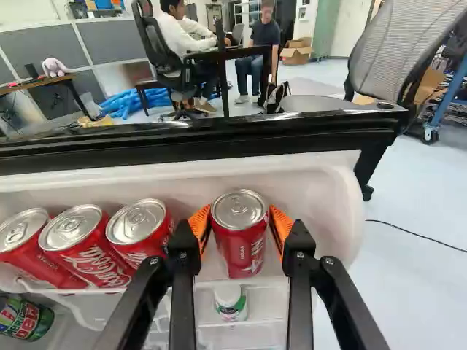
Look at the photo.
- Width of the end can located at column 240, row 236 please. Measure in inches. Round it.
- 2 inches.
- Report the depth value at the white door shelf located at column 332, row 200. Measure in inches. Round it.
- 7 inches.
- Say how far the end can located at column 240, row 236 is from the white cap located at column 231, row 300. Measure in inches. Round it.
- 6 inches.
